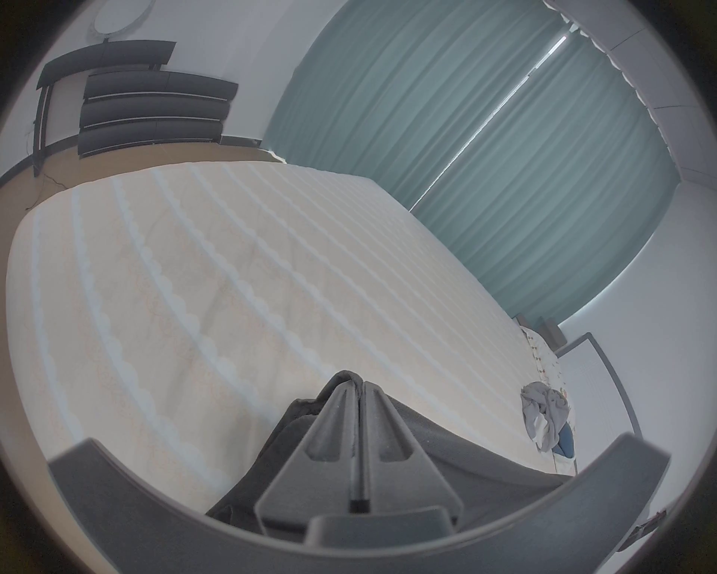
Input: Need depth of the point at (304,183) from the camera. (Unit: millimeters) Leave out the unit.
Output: 524
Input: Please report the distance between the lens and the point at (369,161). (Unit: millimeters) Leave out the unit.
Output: 1364
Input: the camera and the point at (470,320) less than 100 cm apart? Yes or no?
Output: Yes.
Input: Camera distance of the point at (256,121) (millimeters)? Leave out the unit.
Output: 1425
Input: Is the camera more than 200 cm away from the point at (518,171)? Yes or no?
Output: No.
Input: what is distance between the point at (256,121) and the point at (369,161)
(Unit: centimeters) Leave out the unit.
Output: 128.9
